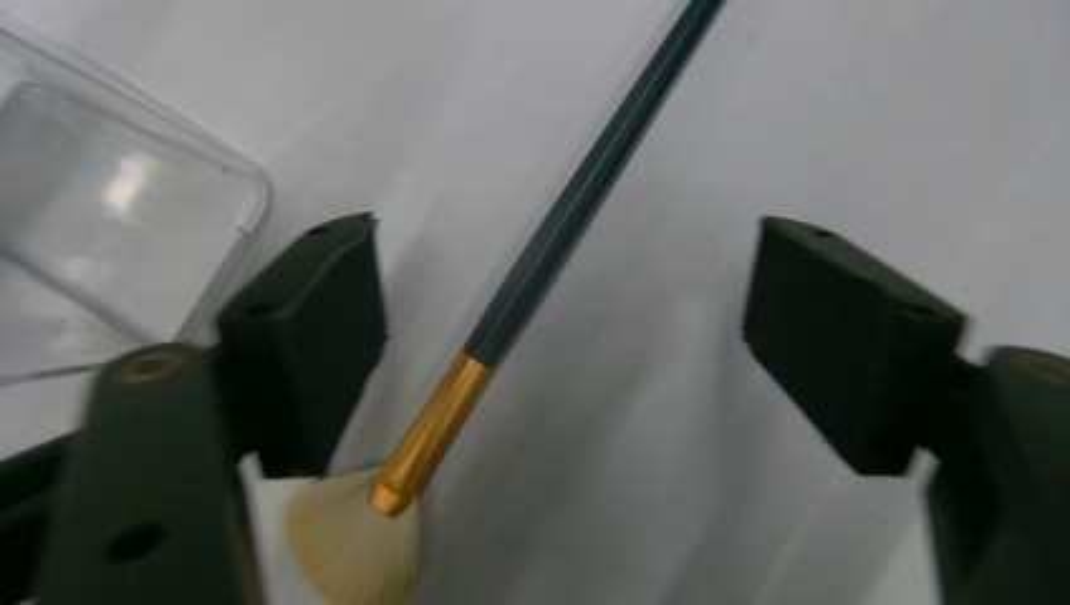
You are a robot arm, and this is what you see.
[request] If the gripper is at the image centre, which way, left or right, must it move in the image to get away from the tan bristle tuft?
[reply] right
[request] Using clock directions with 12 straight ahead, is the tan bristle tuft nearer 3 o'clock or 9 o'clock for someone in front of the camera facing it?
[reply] 3 o'clock
